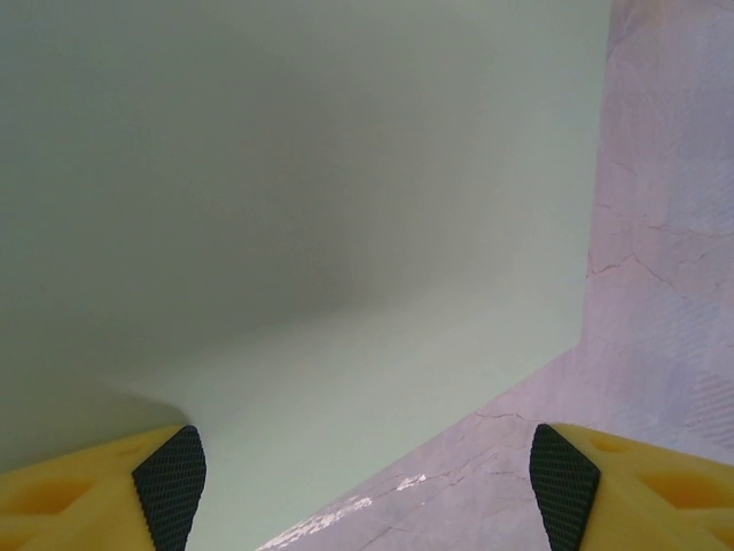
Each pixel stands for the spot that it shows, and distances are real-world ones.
Distance (the spot at (84, 481), the spot at (229, 158)):
0.059 m
depth to the spot at (84, 481):
0.069 m
range to the spot at (229, 158):
0.084 m
estimated depth of the spot at (135, 510):
0.068 m
